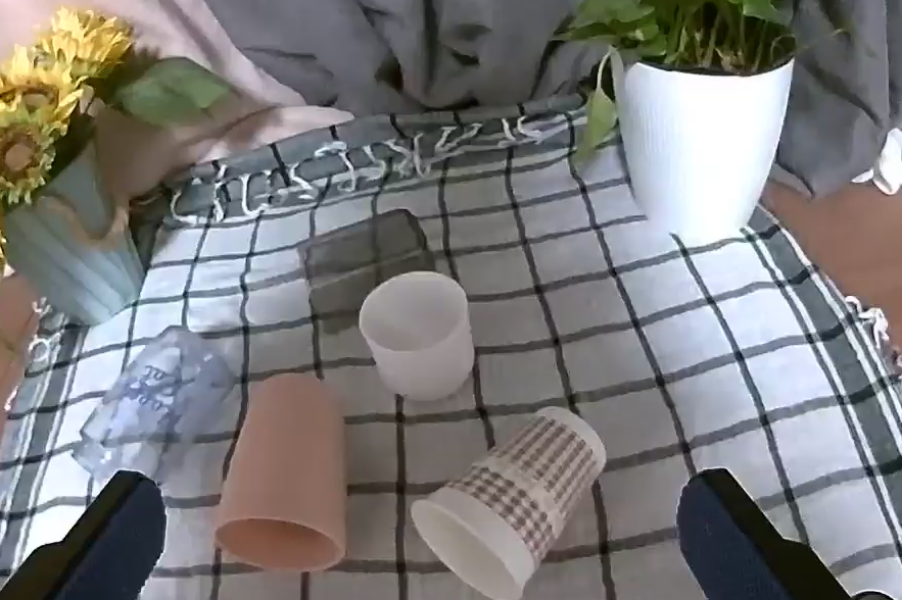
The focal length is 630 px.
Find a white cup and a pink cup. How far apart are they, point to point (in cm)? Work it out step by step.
White cup: pixel (413, 318), depth ≈ 39.6 cm
Pink cup: pixel (283, 512), depth ≈ 30.3 cm
Difference in the image plane ≈ 11.6 cm
Depth difference = 39.6 - 30.3 = 9.3 cm
Straight-line distance = sqrt(difference in the image plane^2 + depth difference^2) = sqrt(11.6^2 + 9.3^2) = 14.9 cm
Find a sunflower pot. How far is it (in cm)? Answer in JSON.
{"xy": [73, 245], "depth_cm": 48.2}
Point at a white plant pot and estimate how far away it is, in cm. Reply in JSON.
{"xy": [697, 135], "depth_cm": 39.3}
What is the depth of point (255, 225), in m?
0.60
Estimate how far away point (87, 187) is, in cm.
47.0
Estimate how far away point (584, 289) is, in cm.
45.7
